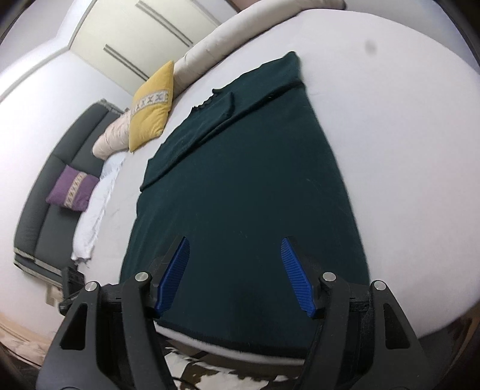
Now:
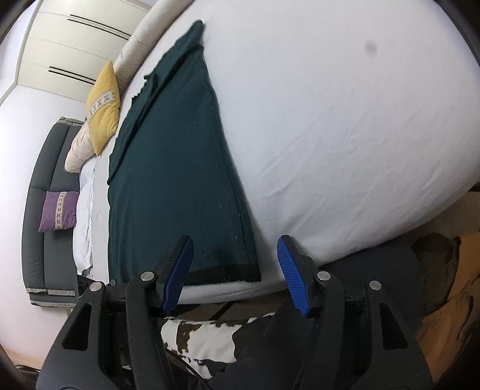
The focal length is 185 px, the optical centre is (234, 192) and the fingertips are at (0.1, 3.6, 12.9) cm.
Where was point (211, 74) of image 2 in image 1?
[322, 120]
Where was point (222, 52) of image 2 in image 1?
[337, 101]
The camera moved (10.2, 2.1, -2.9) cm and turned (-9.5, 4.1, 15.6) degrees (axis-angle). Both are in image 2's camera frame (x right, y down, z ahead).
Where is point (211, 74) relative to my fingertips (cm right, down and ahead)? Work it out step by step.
In image 1: (322, 120)
Lens distortion: too large to triangulate
Depth ≈ 22.2 cm
Right of the camera ≈ -3.3 cm
Down from the camera ≈ -16.7 cm
From the fingertips = (right, down, depth) − fingertips = (-3.3, -16.7, 22.2) − (0.1, 3.6, 12.9) = (-3.4, -20.3, 9.3) cm
Would the fingertips close on that exact spot? no
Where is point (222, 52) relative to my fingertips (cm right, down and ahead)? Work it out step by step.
In image 1: (337, 101)
Lens distortion: too large to triangulate
Depth ≈ 21.7 cm
Right of the camera ≈ -1.8 cm
Down from the camera ≈ -20.9 cm
From the fingertips = (right, down, depth) − fingertips = (-1.8, -20.9, 21.7) − (0.1, 3.6, 12.9) = (-1.9, -24.5, 8.8) cm
Would the fingertips close on that exact spot? no
